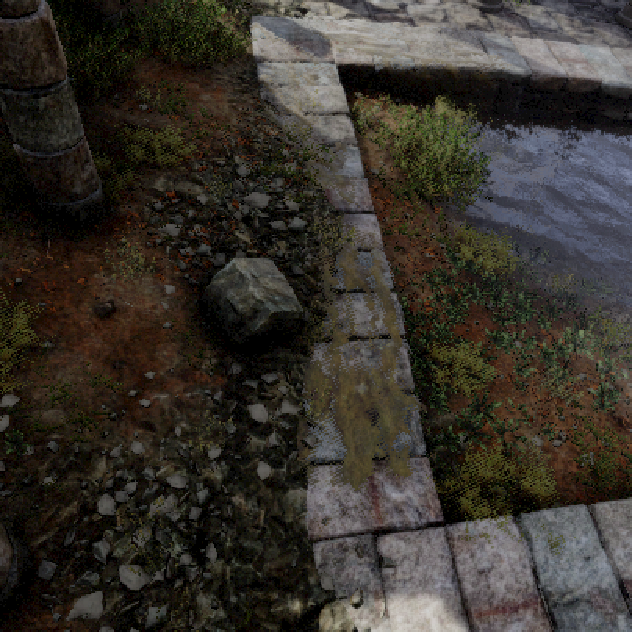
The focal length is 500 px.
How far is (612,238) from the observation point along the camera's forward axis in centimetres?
729

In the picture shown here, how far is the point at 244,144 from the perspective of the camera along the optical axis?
6669 millimetres

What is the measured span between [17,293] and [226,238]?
203 centimetres

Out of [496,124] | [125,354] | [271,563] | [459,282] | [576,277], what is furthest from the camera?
[496,124]

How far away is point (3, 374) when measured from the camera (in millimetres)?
3732

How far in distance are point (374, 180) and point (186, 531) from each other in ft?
16.8

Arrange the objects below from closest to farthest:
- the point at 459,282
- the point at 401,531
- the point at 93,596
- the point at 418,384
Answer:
1. the point at 93,596
2. the point at 401,531
3. the point at 418,384
4. the point at 459,282

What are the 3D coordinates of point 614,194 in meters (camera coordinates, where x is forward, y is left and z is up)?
(7.92, -4.71, 1.88)

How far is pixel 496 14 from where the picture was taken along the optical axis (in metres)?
10.7

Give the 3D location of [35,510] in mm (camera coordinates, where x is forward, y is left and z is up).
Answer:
(3422, 1933, -1354)

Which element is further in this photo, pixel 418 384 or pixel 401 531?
pixel 418 384

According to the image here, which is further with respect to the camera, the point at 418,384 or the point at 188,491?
the point at 418,384

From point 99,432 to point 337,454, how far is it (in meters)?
1.92

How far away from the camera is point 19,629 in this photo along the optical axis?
2.97 meters

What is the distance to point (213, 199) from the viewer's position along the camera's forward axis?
19.2ft

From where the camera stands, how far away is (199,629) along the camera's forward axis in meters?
3.23

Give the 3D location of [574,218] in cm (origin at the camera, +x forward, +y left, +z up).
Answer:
(748, -387, 143)

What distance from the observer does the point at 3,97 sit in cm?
409

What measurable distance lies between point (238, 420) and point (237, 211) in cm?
257

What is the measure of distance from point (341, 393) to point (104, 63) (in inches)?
193

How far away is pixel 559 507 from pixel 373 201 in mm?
4240

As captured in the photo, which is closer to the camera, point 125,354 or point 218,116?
point 125,354

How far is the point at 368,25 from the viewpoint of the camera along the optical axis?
8.83 metres
